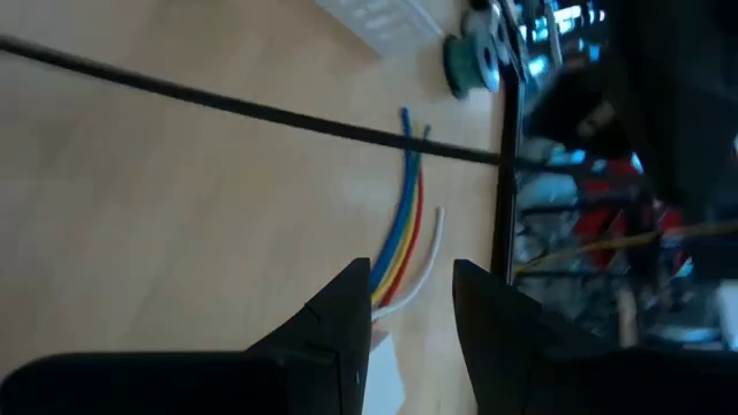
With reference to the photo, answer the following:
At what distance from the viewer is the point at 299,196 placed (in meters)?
0.197

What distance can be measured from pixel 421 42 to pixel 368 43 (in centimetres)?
3.6

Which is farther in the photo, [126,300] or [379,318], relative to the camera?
[379,318]

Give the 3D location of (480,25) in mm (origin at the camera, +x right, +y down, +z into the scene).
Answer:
(110, -189, 381)

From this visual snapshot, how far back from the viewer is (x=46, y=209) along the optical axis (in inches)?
4.31

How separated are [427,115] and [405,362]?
0.687ft

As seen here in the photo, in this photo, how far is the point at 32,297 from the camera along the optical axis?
106mm

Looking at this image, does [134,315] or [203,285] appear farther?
[203,285]

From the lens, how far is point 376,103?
0.268 m

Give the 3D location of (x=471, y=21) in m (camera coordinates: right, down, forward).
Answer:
(0.105, -0.201, 0.395)

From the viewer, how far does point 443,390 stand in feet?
1.070

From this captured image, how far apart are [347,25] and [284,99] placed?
0.080 meters

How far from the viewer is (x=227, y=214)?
0.528 feet

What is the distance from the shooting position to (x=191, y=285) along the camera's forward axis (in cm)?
14.5

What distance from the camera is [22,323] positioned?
0.104 metres

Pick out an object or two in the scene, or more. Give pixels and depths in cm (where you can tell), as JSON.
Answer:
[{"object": "ziptie", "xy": [231, 110], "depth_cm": 15.9}, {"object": "green spool", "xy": [467, 63], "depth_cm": 36.4}, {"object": "wires", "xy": [409, 236]}]

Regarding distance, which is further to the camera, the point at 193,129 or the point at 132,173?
the point at 193,129

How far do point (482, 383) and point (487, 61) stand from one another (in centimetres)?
37.0
